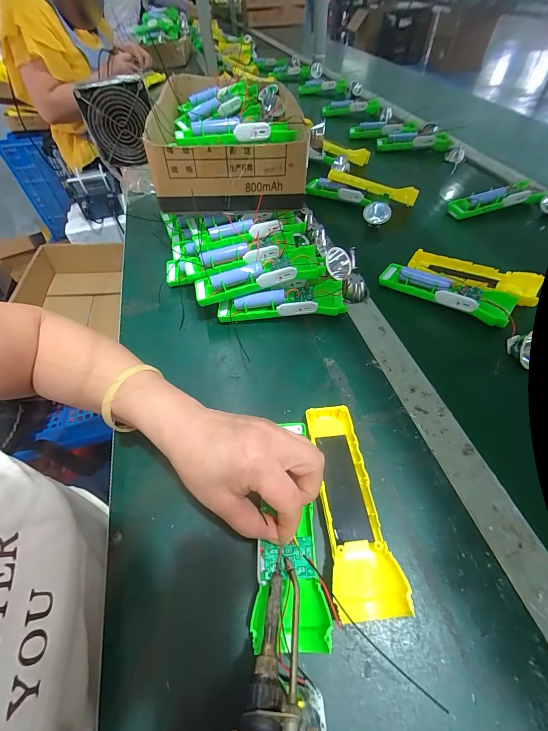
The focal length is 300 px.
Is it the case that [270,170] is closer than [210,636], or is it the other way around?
[210,636]

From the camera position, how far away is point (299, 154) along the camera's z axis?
0.393m

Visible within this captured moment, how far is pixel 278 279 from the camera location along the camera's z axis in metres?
0.383

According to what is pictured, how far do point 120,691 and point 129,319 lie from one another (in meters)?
0.371

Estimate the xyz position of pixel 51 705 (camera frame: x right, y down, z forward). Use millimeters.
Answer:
(-110, 167, 150)

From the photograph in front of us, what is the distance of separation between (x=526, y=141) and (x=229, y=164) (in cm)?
161.9

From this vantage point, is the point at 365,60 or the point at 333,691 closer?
the point at 333,691

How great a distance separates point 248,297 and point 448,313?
282 mm

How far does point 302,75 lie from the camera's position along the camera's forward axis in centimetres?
128.8

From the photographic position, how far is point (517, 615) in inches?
8.54

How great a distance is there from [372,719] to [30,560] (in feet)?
0.743

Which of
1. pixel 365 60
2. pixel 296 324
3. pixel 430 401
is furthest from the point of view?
pixel 365 60

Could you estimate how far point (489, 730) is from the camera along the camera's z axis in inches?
7.31

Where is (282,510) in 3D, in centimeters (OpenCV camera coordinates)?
(0.5, 9.5, 20.0)

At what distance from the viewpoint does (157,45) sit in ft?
5.078

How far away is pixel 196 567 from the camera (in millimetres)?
244

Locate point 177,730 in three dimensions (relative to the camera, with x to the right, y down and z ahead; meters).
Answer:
(-0.061, 0.231, 0.193)

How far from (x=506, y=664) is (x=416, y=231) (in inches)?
24.53

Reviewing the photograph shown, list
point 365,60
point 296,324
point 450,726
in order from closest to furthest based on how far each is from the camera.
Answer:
point 450,726, point 296,324, point 365,60

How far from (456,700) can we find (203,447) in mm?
228

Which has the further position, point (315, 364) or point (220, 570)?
point (315, 364)

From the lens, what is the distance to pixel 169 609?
0.751ft

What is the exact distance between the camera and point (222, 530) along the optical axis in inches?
10.24
